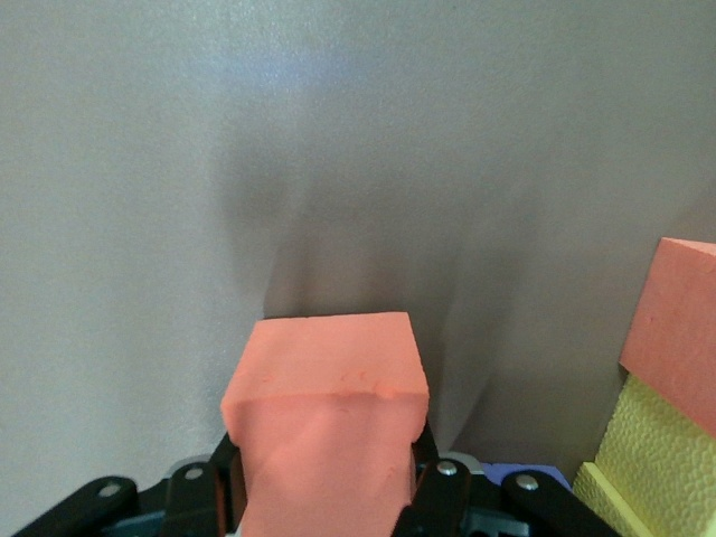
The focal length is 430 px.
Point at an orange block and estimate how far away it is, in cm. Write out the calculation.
Pixel: (669, 347)
Edges: (668, 238), (668, 401)
Size in the image = 401 − 238 = 163 px
Real size ≈ 6.7 cm
Depth = focal length × real size / size in the image = 430 × 6.7 / 163 = 17.7 cm
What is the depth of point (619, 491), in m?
0.206
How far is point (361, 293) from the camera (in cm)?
18.1
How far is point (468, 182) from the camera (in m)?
0.172
